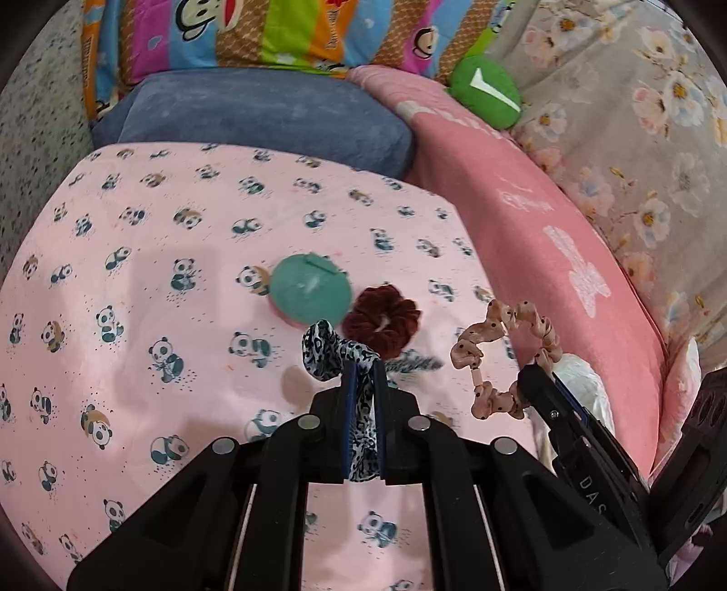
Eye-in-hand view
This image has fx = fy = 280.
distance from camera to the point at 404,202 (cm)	41.3
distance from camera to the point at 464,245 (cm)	41.5
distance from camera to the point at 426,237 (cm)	38.3
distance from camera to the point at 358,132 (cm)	58.3
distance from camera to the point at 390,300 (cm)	26.9
